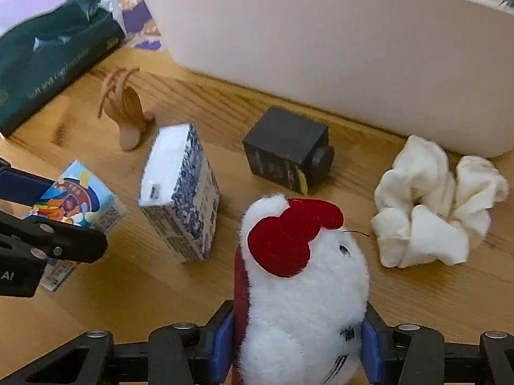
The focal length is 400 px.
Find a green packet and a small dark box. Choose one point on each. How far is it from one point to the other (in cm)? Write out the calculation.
Green packet: at (48, 50), depth ≈ 27.3 cm
Small dark box: at (287, 149), depth ≈ 19.9 cm
Offset across the image ≈ 22.9 cm
Depth offset = 27.3 - 19.9 = 7.4 cm
Total distance = sqrt(offset across the image^2 + depth offset^2) = sqrt(22.9^2 + 7.4^2) = 24.1 cm
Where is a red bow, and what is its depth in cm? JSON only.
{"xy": [278, 240], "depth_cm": 10.6}
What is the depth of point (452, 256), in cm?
16.9
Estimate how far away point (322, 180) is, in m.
0.218
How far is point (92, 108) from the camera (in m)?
0.276
